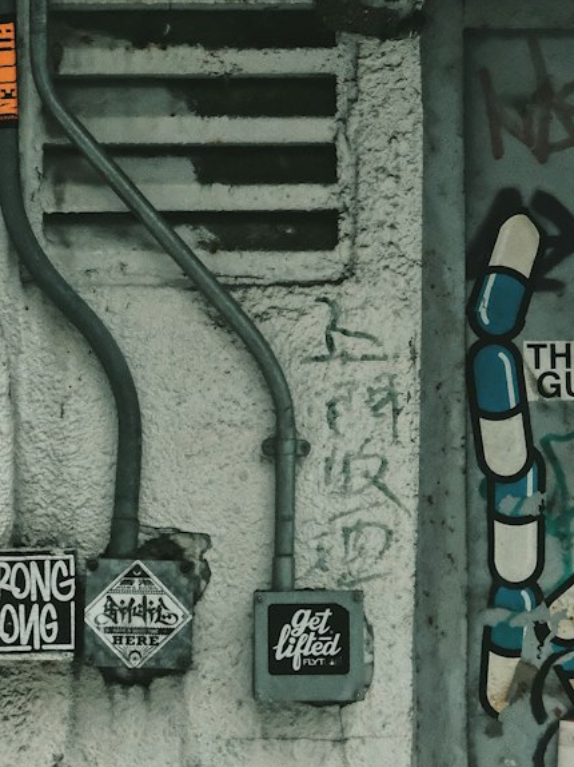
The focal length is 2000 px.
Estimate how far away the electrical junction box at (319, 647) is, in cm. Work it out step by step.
Edges: (253, 647), (369, 647)
True size: about 22.6 cm
Size in pixels = 369 - 253 = 116 px
Distance = focal length * true size / size in pixels = 2000 * 22.6 / 116 = 389.7 cm
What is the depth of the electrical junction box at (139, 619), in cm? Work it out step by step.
Edges: (139, 557), (139, 682)
True size: about 24.2 cm
Size in pixels = 682 - 557 = 125 px
Distance = focal length * true size / size in pixels = 2000 * 24.2 / 125 = 387.2 cm
